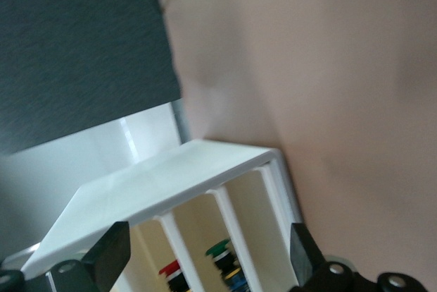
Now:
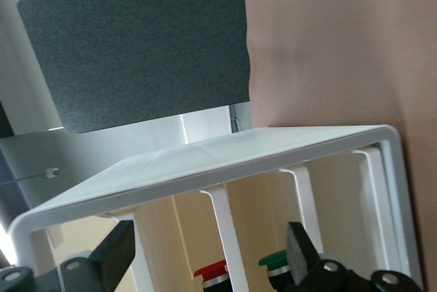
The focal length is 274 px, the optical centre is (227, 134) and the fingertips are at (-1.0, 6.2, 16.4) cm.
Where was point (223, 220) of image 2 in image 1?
[173, 233]
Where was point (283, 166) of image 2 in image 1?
[208, 189]
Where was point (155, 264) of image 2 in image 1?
[129, 272]
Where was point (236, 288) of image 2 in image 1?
[188, 276]
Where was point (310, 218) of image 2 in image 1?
[233, 221]
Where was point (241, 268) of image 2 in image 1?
[190, 262]
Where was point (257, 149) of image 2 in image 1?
[190, 177]
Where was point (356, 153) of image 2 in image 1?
[256, 169]
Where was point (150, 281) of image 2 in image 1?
[128, 285]
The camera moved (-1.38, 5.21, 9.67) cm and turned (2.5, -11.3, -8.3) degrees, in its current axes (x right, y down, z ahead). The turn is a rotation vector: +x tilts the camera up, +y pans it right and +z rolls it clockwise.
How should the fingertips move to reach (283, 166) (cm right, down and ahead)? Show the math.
Match in image 1: (208, 189)
Lens distortion: small
With the camera's turn undone = (208, 189) rotated by (-2.5, 11.3, 8.3) degrees = (253, 202)
Shift in y = 202 − 166 = 36 px
Pixels from centre = 202 − 134 = 68 px
Depth = (focal length × move down − pixels from centre × move ahead) / shift = (274 × 5.21 − 68 × 9.67) / 36 = (1427.54 − 657.56) / 36 = 769.98 / 36 = 21.4 cm
Right of the camera = (x − centre x) × depth / focal length = (283 − 227) × 21.4 / 274 = 4.4 cm
Down from the camera = (y − centre y) × depth / focal length = (166 − 134) × 21.4 / 274 = 2.5 cm
From the fingertips = (right, down, depth) − fingertips = (4.4, 2.5, 21.4) − (-1.0, 6.2, 16.4) = (5.4, -3.7, 5.0) cm
Between the fingers? no
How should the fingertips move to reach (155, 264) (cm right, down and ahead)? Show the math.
Match in image 1: (129, 272)
Lens distortion: small, but there's too little parallax to triangulate reliably
Depth by eye ≈ 22.8 cm
Right of the camera = (x − centre x) × depth / focal length = (155 − 227) × 22.8 / 274 = -6.0 cm
Down from the camera = (y − centre y) × depth / focal length = (264 − 134) × 22.8 / 274 = 10.8 cm
From the fingertips = (right, down, depth) − fingertips = (-6.0, 10.8, 22.8) − (-1.0, 6.2, 16.4) = (-5.0, 4.6, 6.4) cm
Between the fingers? no
